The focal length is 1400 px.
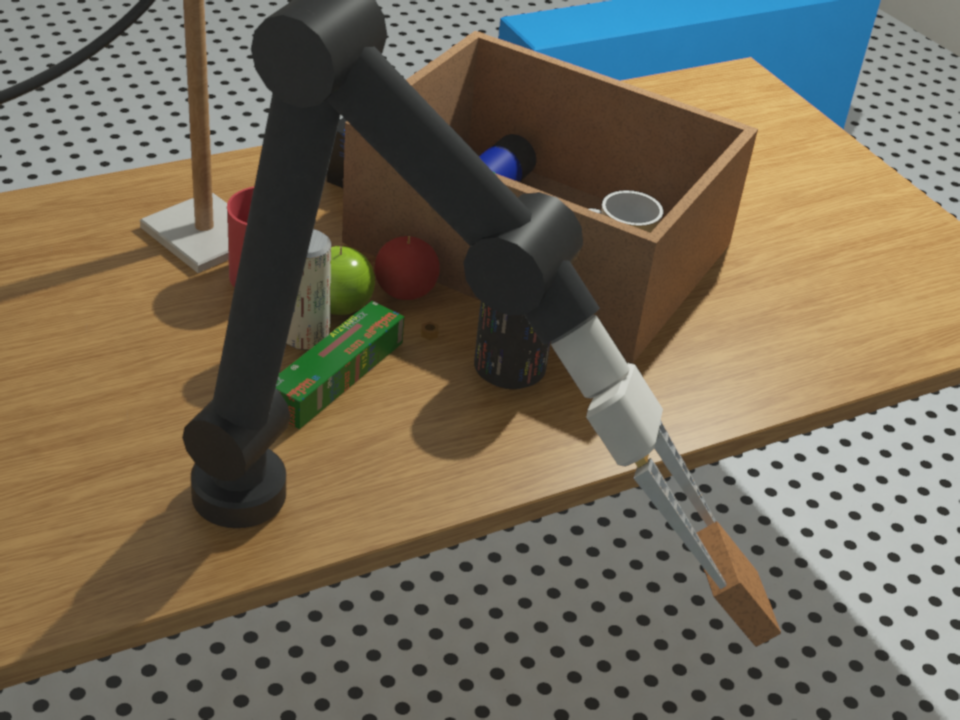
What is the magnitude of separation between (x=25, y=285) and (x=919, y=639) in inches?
58.80

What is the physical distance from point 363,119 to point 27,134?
237.4 centimetres

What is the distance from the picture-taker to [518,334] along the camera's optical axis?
1490 millimetres

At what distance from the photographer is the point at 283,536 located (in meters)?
1.351

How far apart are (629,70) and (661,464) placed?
1552mm

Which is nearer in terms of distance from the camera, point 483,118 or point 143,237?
point 143,237

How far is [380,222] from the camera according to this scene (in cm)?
168.2

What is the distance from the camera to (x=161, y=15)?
3.687 m

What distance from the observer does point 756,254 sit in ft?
5.881

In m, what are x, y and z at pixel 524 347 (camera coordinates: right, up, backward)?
(0.048, 0.013, -1.503)

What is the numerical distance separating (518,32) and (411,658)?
4.194 ft

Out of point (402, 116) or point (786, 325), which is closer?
point (402, 116)

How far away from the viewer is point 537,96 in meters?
1.822

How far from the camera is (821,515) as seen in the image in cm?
245.9

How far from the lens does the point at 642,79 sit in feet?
6.986

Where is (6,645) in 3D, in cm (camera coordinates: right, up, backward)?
(-41.5, -25.0, -122.5)

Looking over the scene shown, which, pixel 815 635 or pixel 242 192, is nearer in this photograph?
pixel 242 192
